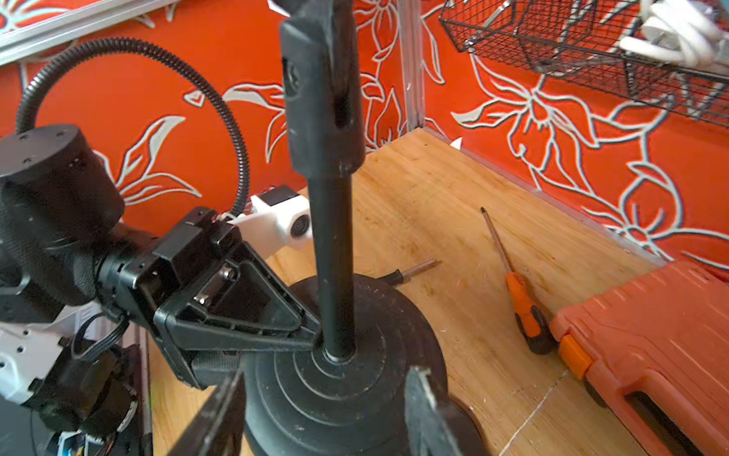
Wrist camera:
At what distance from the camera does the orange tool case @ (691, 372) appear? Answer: 38.9 cm
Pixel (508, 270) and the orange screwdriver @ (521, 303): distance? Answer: 7.2 cm
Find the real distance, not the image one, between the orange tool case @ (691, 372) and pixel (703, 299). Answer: 9.3 cm
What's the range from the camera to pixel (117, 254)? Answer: 19.7 cm
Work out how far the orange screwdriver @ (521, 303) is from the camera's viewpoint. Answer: 49.4 cm
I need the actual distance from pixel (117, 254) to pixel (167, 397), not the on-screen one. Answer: 39.3 cm
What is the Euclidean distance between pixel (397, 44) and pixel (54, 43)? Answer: 64.9 cm
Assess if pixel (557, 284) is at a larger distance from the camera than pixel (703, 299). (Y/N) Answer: Y
